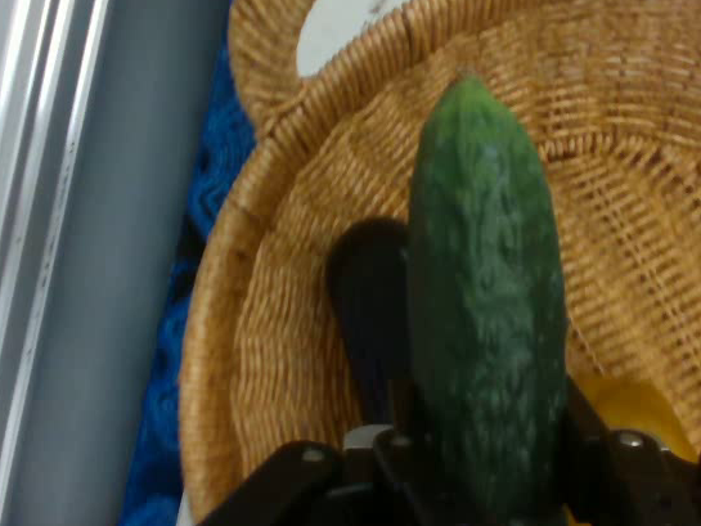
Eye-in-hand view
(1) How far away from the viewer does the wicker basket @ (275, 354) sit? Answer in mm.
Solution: 302 millimeters
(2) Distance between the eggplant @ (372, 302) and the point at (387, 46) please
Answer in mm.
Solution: 91 millimeters
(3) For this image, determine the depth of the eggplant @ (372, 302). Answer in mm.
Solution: 285 millimeters
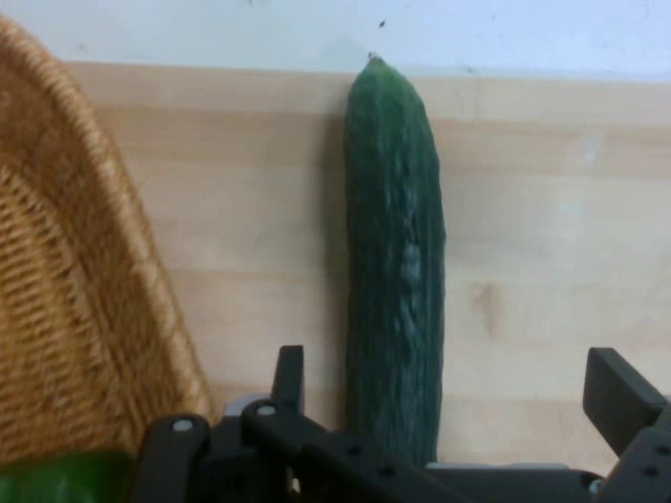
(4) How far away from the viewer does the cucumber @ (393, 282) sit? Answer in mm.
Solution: 254 millimeters
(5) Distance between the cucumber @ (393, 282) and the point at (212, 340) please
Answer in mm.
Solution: 91 millimeters
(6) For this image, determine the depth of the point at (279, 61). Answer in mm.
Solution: 307 millimeters
